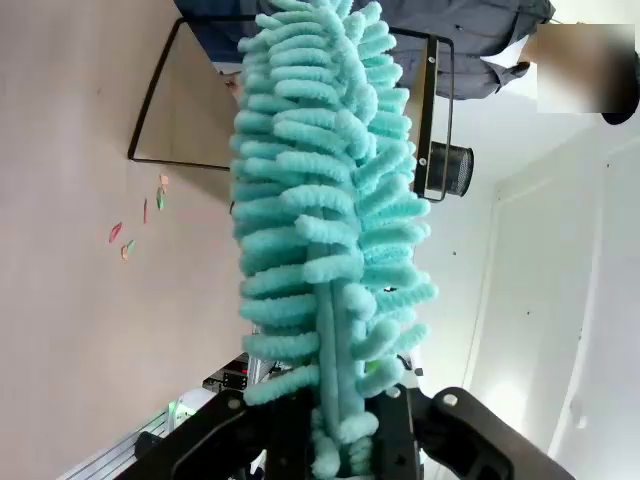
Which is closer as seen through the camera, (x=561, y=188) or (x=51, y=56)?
(x=51, y=56)

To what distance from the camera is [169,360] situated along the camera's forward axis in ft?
1.926

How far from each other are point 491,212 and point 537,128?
1494 mm

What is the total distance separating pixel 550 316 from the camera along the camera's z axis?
2.369 metres

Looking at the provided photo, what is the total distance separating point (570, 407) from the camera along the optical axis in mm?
1767

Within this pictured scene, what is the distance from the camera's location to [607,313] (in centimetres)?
166.2

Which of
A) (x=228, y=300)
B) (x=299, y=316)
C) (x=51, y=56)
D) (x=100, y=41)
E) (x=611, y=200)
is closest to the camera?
(x=299, y=316)

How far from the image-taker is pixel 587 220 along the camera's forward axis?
211.9 centimetres

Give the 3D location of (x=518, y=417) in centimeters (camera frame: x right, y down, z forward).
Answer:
(148.9, 123.7, 235.6)

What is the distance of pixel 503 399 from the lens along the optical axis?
8.843ft

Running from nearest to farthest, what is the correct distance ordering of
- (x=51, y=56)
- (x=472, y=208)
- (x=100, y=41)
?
(x=51, y=56)
(x=100, y=41)
(x=472, y=208)

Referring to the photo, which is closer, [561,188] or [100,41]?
[100,41]

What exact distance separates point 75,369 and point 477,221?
432.0cm

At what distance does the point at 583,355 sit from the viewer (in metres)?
1.802

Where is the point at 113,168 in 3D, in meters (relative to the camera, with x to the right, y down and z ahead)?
(-0.255, -0.108, 0.371)

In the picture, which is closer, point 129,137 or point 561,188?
point 129,137

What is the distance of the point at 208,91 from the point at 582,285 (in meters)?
2.484

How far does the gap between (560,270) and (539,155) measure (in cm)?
135.8

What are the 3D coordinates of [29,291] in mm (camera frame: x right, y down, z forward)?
(-280, 31, 257)

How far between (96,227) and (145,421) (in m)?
0.333

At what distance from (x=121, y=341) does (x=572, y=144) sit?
339.9 cm

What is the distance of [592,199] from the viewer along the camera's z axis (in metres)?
2.089

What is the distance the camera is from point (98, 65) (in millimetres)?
295
